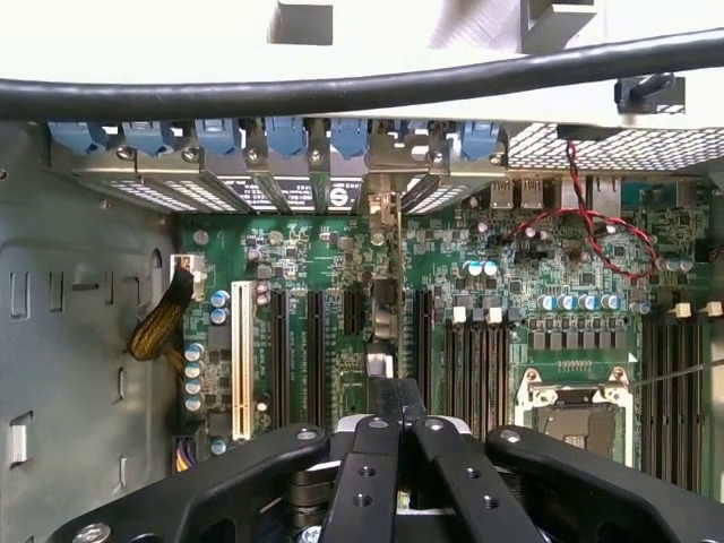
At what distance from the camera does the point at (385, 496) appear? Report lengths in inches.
roughly 3.1in
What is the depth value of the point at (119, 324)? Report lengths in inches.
roughly 7.6in
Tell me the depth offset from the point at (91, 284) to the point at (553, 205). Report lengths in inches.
roughly 3.2in
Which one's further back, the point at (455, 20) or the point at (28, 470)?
the point at (455, 20)
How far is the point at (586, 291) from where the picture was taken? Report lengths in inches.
roughly 10.6in
